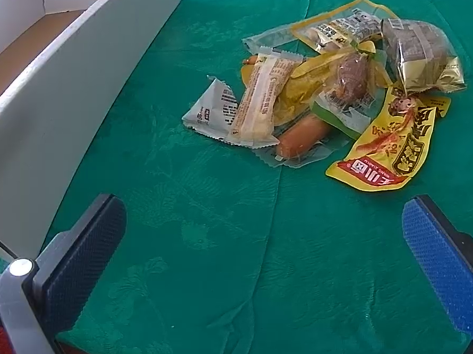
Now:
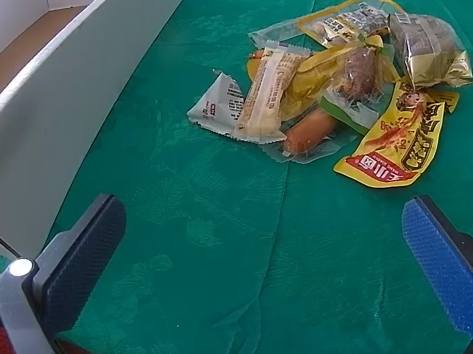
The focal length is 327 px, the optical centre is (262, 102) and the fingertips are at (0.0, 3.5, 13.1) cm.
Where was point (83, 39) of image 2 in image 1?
[80, 44]
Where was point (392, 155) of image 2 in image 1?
[383, 159]
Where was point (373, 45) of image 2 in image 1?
[366, 51]
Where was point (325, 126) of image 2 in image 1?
[317, 131]
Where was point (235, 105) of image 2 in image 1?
[229, 111]
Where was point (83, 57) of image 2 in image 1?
[80, 63]
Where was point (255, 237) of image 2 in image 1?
[248, 240]
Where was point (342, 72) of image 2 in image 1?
[335, 78]
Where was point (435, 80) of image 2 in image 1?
[427, 86]
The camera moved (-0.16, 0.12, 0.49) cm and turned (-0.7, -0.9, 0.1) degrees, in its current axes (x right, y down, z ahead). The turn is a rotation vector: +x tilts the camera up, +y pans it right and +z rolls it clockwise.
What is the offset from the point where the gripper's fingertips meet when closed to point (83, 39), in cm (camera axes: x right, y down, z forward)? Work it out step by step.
In image 1: (80, 44)
Lens distortion: too large to triangulate
Depth by eye ≈ 24.8 cm
Right of the camera ≈ -15.5 cm
Down from the camera ≈ -5.4 cm
Offset = (right, down, depth) - fingertips = (-15.5, -5.4, 24.8) - (0.0, 3.5, 13.1) = (-15.5, -8.9, 11.7) cm
Between the fingers? no
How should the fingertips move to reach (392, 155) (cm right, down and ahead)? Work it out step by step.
In image 1: (383, 159)
Lens distortion: small
Without the rotation = (383, 159) rotated by (0.7, 0.9, -0.1) degrees = (389, 155)
Shift in x = 389 - 392 = -3 px, too small to triangulate
Depth by eye ≈ 23.8 cm
Right of the camera ≈ 10.1 cm
Down from the camera ≈ 4.2 cm
Offset = (right, down, depth) - fingertips = (10.1, 4.2, 23.8) - (0.0, 3.5, 13.1) = (10.1, 0.7, 10.7) cm
Between the fingers? no
